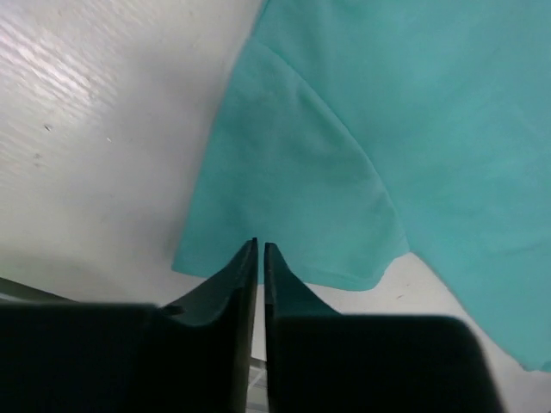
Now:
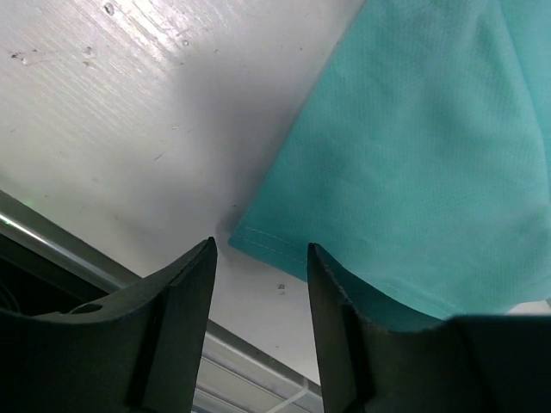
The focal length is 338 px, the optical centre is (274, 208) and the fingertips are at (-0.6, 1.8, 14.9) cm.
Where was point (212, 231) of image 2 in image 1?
[153, 262]
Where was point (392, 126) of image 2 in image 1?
[265, 163]
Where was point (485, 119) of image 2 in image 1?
[324, 145]
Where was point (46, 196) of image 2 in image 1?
[17, 267]
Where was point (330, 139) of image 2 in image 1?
[226, 179]
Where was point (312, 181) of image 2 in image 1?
[222, 210]
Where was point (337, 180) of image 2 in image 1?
[239, 205]
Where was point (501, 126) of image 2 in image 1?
[336, 148]
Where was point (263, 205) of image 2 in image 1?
[190, 235]
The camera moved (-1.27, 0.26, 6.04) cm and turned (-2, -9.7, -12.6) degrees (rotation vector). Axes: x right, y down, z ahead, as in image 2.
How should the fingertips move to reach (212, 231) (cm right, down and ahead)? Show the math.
Match in image 1: (153, 262)
Lens distortion: small
With the camera's turn undone = (153, 262) rotated by (2, 9.7, 12.6) degrees = (207, 228)
Disparity in x = 207 − 212 = -5 px, too small to triangulate
Depth by eye ≈ 15.7 cm
Right of the camera = (x − centre x) × depth / focal length = (212 − 274) × 15.7 / 338 = -2.9 cm
Down from the camera = (y − centre y) × depth / focal length = (231 − 208) × 15.7 / 338 = 1.1 cm
From the fingertips = (right, down, depth) − fingertips = (-2.9, 1.1, 15.7) − (-0.6, 1.8, 14.9) = (-2.3, -0.7, 0.8) cm
If I closed now, would that point be between the fingertips? maybe
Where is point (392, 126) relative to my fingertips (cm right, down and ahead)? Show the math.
Match in image 1: (265, 163)
Lens distortion: small
With the camera's turn undone = (265, 163) rotated by (2, 9.7, 12.6) degrees = (334, 156)
Disparity in x = 334 − 392 = -58 px
Pixels from centre = 334 − 274 = 60 px
Depth = (focal length × move right − pixels from centre × move ahead) / disparity = (338 × (-1.27) − 60 × 6.04) / (-58) = (-429.26 − 362.4) / (-58) = -791.66 / (-58) = 13.6 cm
Right of the camera = (x − centre x) × depth / focal length = (392 − 274) × 13.6 / 338 = 4.7 cm
Down from the camera = (y − centre y) × depth / focal length = (126 − 208) × 13.6 / 338 = -3.3 cm
From the fingertips = (right, down, depth) − fingertips = (4.7, -3.3, 13.6) − (-0.6, 1.8, 14.9) = (5.3, -5.1, -1.3) cm
If I closed now, would that point be between the fingertips? no
